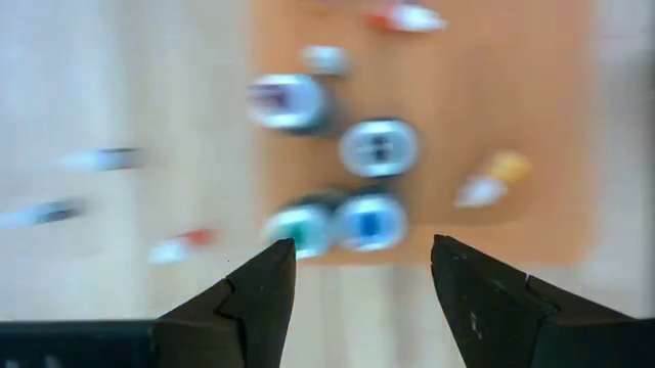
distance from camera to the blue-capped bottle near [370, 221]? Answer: ~17.3 cm
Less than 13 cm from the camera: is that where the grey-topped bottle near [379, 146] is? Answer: no
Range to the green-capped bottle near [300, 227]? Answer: ~17.3 cm
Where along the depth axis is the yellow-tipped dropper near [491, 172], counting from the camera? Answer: ~23.7 cm
